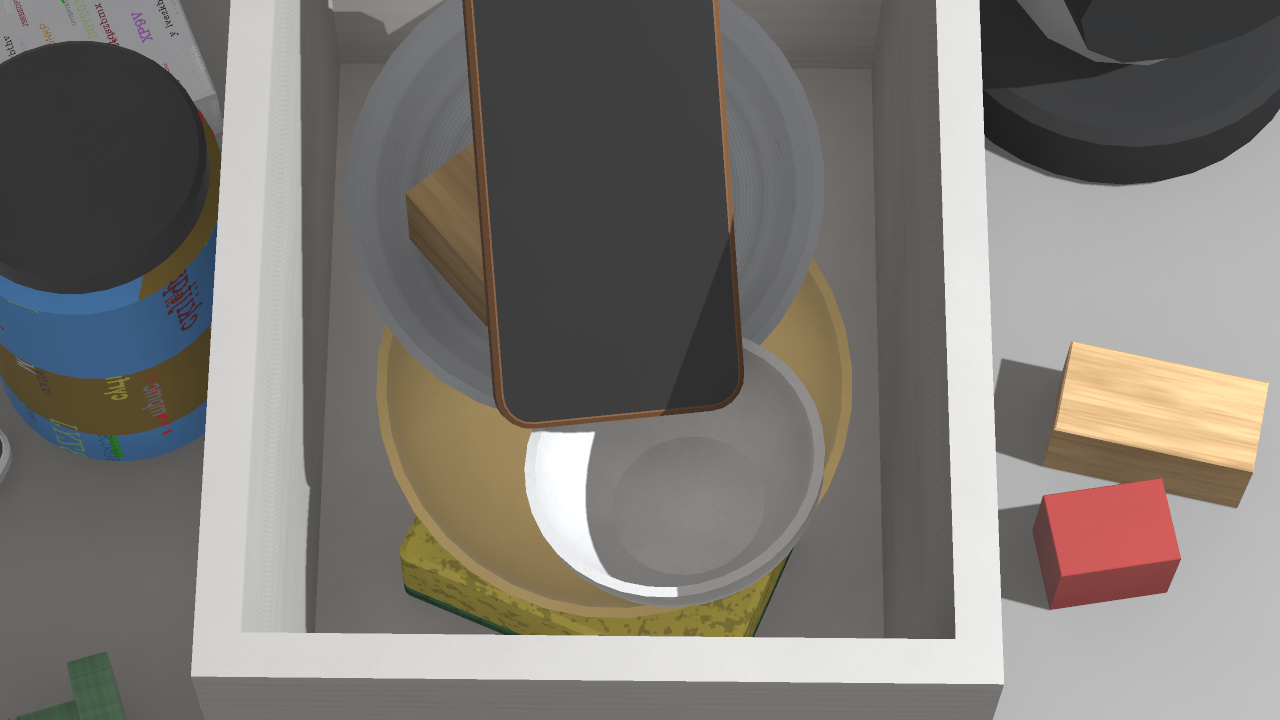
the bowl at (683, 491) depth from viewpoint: 40.7 inches.
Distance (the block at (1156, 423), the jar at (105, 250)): 13.0 inches.
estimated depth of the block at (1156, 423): 44.2 inches.
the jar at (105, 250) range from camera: 40.4 inches.
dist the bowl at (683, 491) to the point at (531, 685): 6.0 inches.
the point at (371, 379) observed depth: 45.6 inches.
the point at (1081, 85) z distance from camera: 46.0 inches.
